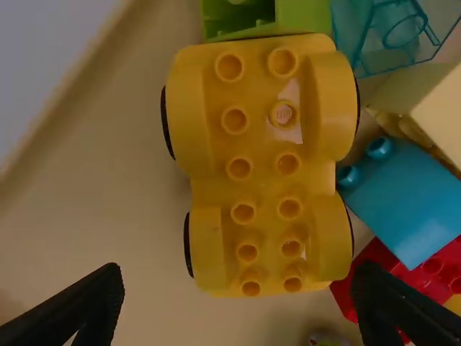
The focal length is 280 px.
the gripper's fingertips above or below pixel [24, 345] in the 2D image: Above.
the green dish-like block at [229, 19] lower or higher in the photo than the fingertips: Higher.
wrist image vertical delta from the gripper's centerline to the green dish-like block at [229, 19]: Up: 7.8cm.
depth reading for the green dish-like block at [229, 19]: 9.0cm.
